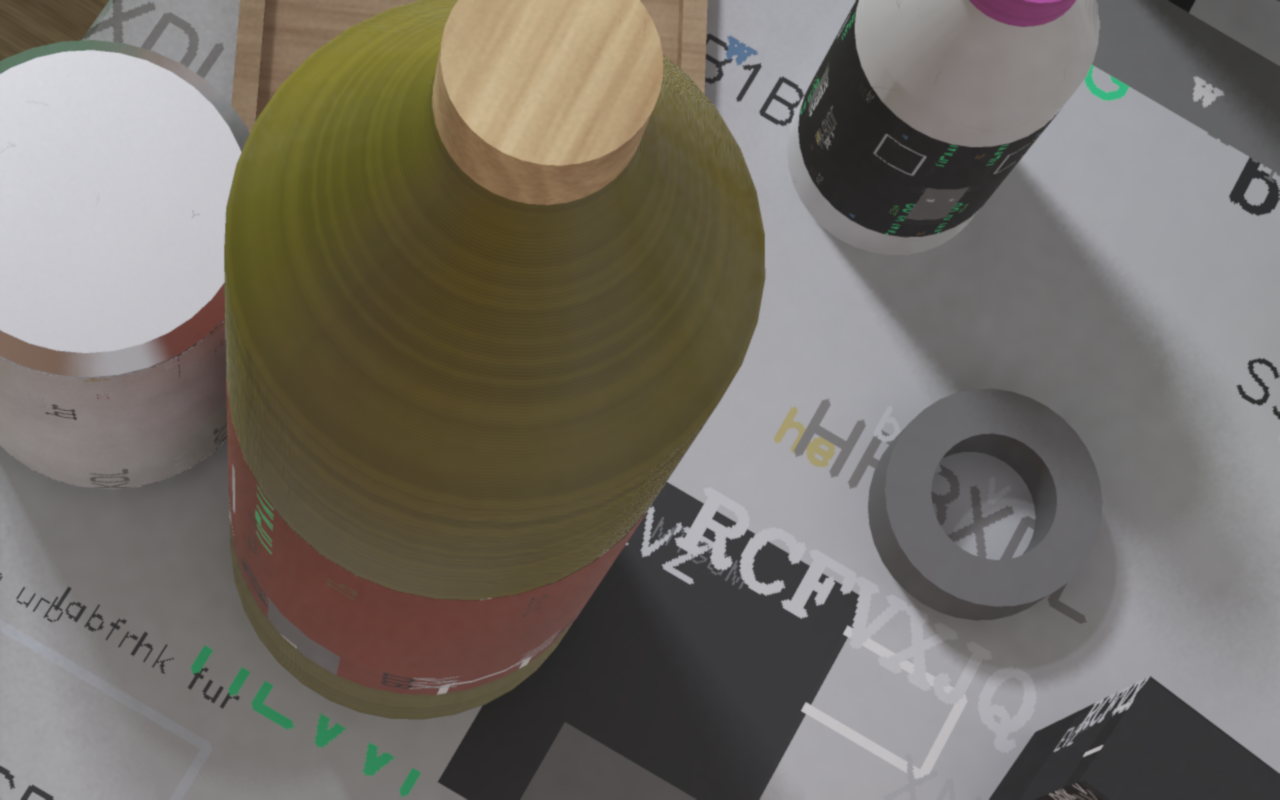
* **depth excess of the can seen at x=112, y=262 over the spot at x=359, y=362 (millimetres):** 143
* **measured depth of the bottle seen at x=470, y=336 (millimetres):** 392
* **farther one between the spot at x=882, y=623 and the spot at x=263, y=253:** spot at x=882, y=623
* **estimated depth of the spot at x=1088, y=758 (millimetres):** 578
